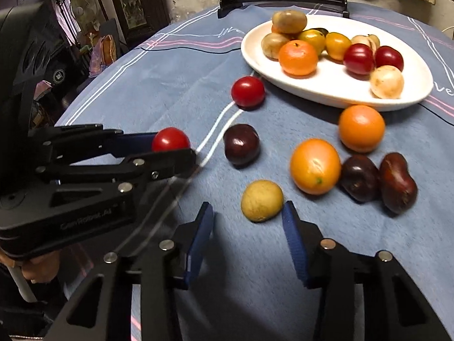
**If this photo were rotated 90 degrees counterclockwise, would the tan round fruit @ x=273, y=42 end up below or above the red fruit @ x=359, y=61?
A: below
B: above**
A

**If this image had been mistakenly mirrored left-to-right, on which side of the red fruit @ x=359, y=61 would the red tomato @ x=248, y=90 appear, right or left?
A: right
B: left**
A

